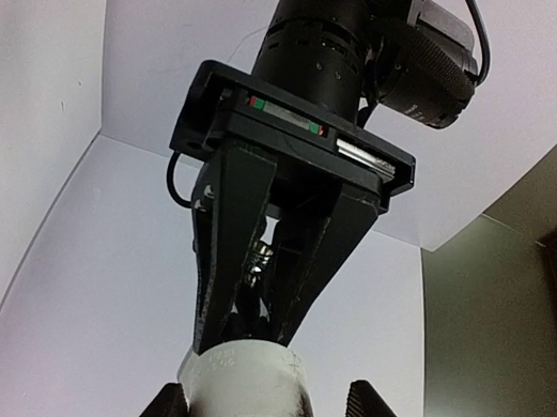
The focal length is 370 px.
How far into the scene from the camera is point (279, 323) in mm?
131

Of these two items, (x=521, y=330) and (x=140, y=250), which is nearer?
(x=140, y=250)

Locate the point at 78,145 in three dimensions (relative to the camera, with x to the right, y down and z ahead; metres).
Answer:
(-0.419, -0.133, 0.690)

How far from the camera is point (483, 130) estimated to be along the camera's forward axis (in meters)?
0.68

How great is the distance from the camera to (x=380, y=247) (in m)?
0.96

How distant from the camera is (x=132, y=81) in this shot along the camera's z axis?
2.309ft

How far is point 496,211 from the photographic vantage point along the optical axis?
1.35 metres

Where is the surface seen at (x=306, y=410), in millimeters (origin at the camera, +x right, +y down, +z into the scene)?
(8, 54, 89)

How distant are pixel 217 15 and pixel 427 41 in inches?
20.14

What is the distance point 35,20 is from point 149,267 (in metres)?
0.50

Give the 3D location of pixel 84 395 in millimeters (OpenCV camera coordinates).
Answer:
(-335, 326, 525)

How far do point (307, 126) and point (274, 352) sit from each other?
8.0 cm

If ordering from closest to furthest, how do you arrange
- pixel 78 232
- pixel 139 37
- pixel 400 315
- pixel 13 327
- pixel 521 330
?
pixel 13 327, pixel 139 37, pixel 78 232, pixel 400 315, pixel 521 330

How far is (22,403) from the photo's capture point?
1.530 ft

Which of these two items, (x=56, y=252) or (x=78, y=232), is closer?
(x=56, y=252)

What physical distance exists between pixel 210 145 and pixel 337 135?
49mm

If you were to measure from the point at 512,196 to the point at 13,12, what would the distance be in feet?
5.21

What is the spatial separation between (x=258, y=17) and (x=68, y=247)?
1.861ft

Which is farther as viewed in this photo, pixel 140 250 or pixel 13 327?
pixel 140 250

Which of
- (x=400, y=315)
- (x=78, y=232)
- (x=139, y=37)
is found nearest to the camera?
(x=139, y=37)

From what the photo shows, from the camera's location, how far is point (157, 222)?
76.9cm

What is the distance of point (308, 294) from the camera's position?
13.3 cm

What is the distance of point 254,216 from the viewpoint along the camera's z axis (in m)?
0.12
